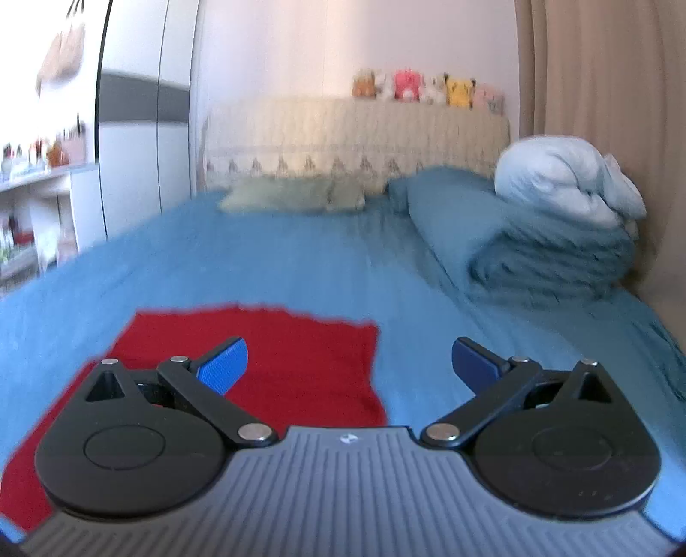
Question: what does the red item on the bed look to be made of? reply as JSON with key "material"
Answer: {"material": "fabric"}

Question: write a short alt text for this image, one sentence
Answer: A gripper's view of a bedroom, with bedding piled on one side of the bed and plush toys lined up behind the headboard.

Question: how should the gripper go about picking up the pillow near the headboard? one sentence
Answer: Pinch it gently by an edge or corner and lift slowly, since it's soft and will sag.

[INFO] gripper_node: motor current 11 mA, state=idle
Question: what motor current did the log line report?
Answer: 11 mA

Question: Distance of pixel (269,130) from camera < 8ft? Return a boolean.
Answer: true

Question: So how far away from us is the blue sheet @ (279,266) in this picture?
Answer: 2.7ft

